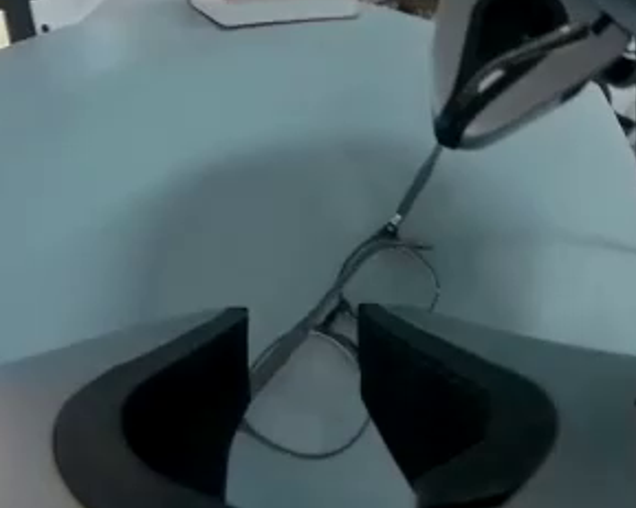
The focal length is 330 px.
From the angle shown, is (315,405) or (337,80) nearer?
(315,405)

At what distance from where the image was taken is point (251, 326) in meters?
0.171

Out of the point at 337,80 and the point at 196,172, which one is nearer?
the point at 196,172

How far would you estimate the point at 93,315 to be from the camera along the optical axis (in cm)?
15.8

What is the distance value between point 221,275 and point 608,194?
13.87 inches

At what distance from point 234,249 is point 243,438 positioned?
10.0 centimetres

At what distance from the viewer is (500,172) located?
0.874 ft

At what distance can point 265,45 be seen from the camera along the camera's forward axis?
369 mm

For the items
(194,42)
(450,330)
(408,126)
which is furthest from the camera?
(194,42)

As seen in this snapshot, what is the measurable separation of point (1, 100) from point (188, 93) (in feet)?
0.687

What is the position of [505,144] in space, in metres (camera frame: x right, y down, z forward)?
(0.191, -0.101, 0.296)

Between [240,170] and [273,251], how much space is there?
74mm

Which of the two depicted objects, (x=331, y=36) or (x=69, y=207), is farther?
(x=331, y=36)

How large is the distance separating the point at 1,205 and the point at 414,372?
0.868ft

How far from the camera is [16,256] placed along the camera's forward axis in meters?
0.162

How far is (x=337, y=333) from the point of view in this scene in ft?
0.570

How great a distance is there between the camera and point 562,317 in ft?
0.612

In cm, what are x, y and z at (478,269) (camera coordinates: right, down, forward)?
(10.0, 1.3, 20.4)

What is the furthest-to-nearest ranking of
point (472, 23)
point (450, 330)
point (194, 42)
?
point (194, 42)
point (472, 23)
point (450, 330)

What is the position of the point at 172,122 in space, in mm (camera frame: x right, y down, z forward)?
(-126, -108, 252)

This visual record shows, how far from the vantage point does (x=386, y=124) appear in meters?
0.292

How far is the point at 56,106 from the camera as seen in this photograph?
0.792 ft

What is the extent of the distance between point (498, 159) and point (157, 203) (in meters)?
0.288
